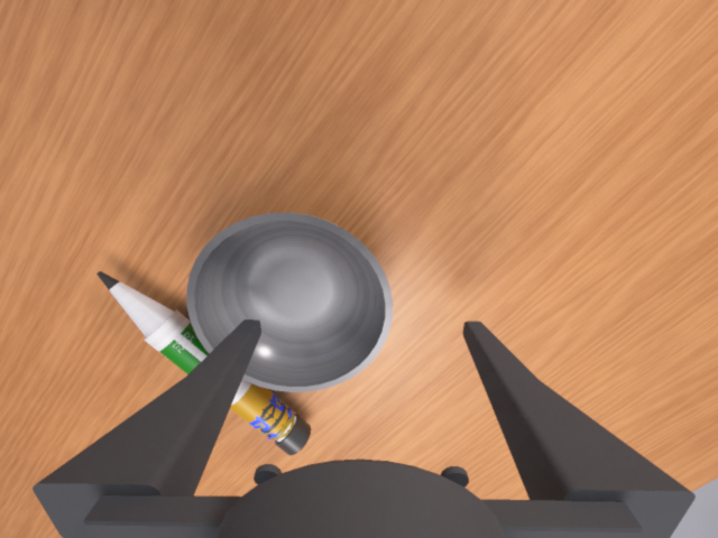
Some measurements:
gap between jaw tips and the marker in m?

0.078 m

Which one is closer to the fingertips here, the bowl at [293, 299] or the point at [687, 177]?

The bowl

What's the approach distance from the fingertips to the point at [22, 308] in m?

0.015 m

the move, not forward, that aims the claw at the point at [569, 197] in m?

Right: 0.088 m, up: 0.051 m

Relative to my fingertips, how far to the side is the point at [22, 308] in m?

Left: 0.160 m

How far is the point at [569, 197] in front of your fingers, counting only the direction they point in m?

0.023 m

